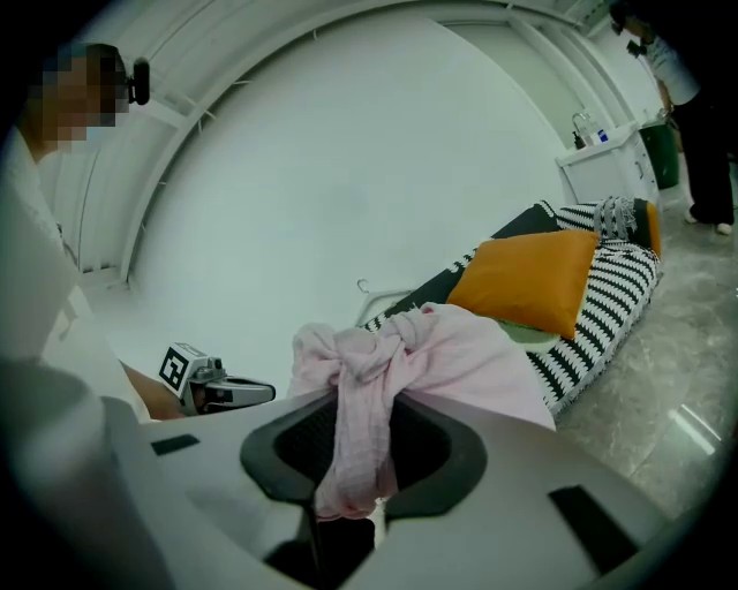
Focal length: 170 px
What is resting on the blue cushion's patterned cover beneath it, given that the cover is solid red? The cushion is orange rather than blue, and the cover beneath it is black and white rather than solid red.
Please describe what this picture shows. A gripper is positioned at a knotted pink cloth in a white-walled room, with an orange cushion on a black-and-white patterned cover behind it and people standing at the sides.
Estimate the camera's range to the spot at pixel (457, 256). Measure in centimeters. 85.4
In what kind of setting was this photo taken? An indoor room with white walls
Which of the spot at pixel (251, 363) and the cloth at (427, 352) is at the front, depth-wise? cloth at (427, 352)
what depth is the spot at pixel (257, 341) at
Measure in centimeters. 108.7
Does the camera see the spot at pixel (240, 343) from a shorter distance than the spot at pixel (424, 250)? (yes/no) no
